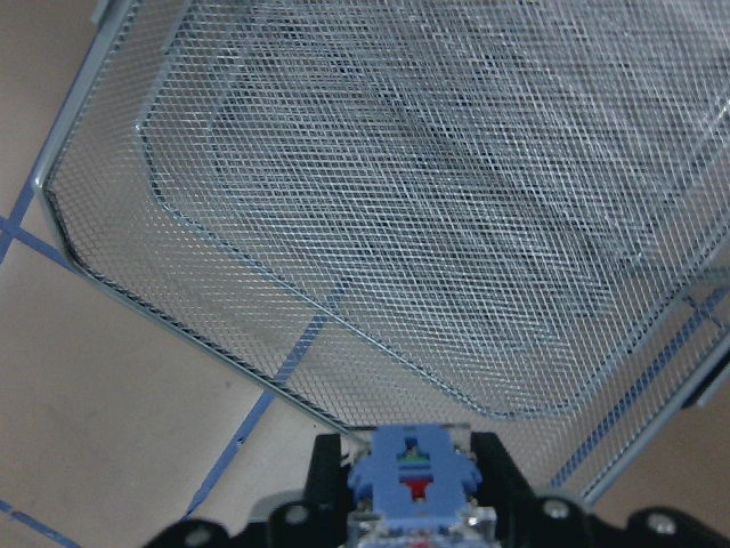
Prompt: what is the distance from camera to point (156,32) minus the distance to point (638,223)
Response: Approx. -11.0 centimeters

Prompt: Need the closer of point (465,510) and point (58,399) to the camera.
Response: Point (465,510)

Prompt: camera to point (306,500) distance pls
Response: Approx. 11.7 centimeters

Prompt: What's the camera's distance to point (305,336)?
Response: Approx. 41.0 centimeters

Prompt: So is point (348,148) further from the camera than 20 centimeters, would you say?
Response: Yes

